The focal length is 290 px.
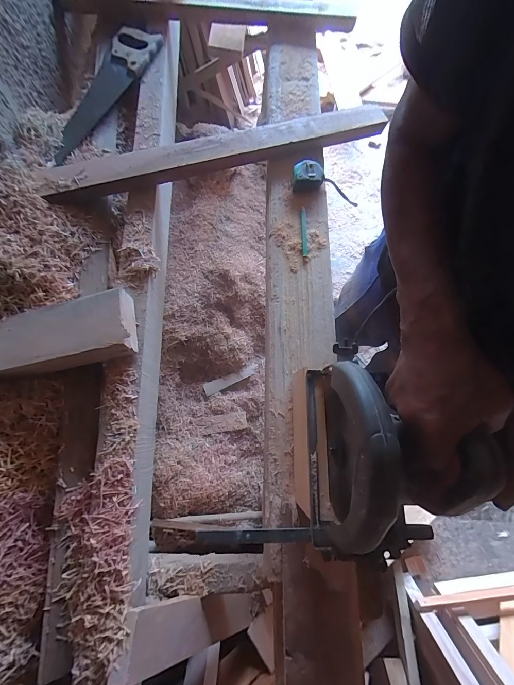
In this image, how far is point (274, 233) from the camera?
65.0 cm

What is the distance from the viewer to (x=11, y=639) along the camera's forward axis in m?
0.439

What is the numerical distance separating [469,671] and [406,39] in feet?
4.185

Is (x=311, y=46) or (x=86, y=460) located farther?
(x=311, y=46)

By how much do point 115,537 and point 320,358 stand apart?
17.76 inches

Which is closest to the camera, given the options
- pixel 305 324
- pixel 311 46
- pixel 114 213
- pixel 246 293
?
pixel 305 324

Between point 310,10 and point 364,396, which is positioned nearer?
point 364,396

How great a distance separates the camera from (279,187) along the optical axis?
2.264 feet

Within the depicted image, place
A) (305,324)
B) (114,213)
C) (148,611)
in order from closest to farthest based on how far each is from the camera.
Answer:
(148,611), (305,324), (114,213)

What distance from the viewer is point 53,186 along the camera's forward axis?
58.4 centimetres

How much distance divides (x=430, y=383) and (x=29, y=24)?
1104 mm

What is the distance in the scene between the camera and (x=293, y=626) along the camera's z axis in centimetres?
43.3

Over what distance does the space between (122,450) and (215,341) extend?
703 millimetres

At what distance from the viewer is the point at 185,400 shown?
1.160 metres

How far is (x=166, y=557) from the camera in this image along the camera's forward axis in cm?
56.3

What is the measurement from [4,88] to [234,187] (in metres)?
0.965

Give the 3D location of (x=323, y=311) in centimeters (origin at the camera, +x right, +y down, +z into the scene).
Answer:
(13.8, -6.3, 60.6)

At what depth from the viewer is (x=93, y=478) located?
0.471 m

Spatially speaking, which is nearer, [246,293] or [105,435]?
[105,435]

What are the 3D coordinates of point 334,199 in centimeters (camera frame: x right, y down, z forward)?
(41.3, -76.3, 155.7)

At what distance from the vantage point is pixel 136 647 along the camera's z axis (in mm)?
402

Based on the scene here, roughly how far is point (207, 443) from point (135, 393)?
630mm

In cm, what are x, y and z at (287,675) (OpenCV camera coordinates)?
(4.3, 47.3, 41.5)
